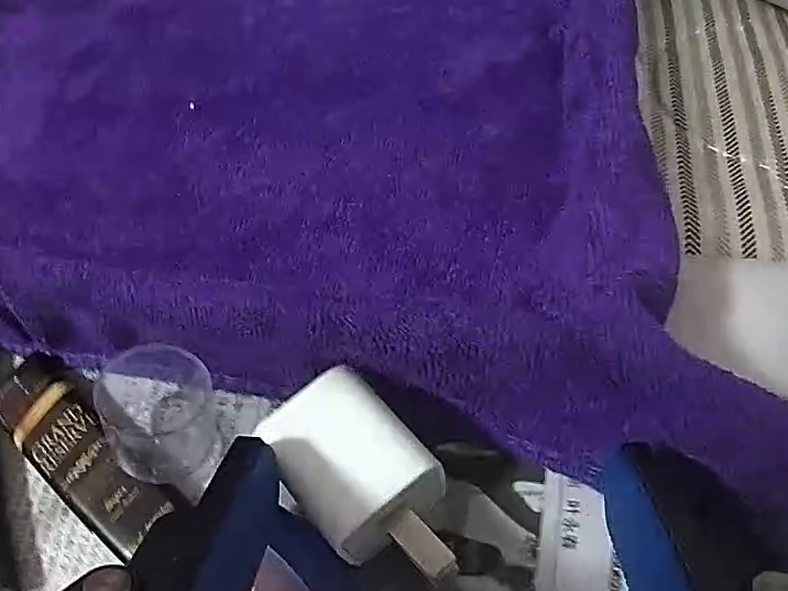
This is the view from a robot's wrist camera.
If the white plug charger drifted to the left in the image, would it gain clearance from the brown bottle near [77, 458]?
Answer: no
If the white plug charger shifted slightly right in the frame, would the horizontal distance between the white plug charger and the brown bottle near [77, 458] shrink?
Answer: no
